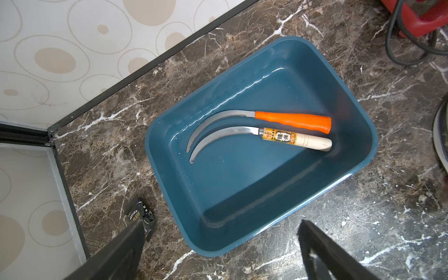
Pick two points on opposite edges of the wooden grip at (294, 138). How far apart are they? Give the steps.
Actual size ≈ 12.7 cm
Endpoints: (263, 133), (331, 145)
Size in pixels = sqrt((331 - 263)^2 + (145 - 133)^2) = 69 px
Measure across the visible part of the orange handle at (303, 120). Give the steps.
Actual size ≈ 12.9 cm
Endpoints: (263, 111), (330, 126)
Size in pixels = sqrt((330 - 263)^2 + (126 - 111)^2) = 69 px
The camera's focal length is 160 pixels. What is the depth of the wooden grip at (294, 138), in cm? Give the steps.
Depth = focal length * actual size / size in pixels = 160 * 12.7 / 69 = 29.4 cm
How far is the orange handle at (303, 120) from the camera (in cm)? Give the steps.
Depth = focal length * actual size / size in pixels = 160 * 12.9 / 69 = 29.9 cm
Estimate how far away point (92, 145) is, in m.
0.38
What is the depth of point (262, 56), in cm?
29.4
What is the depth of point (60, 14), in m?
0.26
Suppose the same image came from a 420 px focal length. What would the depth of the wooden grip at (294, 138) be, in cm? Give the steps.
Depth = focal length * actual size / size in pixels = 420 * 12.7 / 69 = 77.3 cm
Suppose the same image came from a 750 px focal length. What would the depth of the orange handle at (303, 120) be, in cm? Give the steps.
Depth = focal length * actual size / size in pixels = 750 * 12.9 / 69 = 140.2 cm
